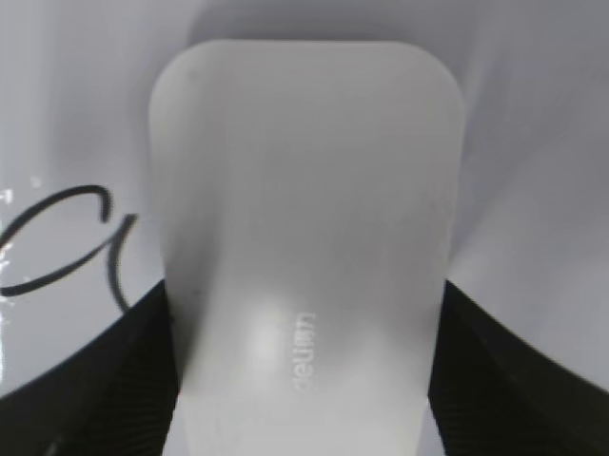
Which of these is closer to the viewer: the eraser @ <304, 218> or pixel <484, 169>?

The eraser @ <304, 218>

Which is nearest the camera out of pixel <330, 130> and pixel <162, 51>?

Pixel <330, 130>

Checking: how far is pixel <363, 35> from my camera right now? Report lengths in inches. Roughly is fine.

5 inches

Say the depth of pixel <393, 142>. Report lengths in inches. Roughly is fine.

4 inches

Report the depth value at pixel <227, 336>. Report lengths in inches. Roughly is fine.

4 inches

Range to pixel <304, 425>? Report lengths in inches. Roughly is fine.

5 inches

Can you estimate how far pixel <484, 169> is from pixel <304, 425>? Report lengths in inches. Roughly is fine.

3 inches

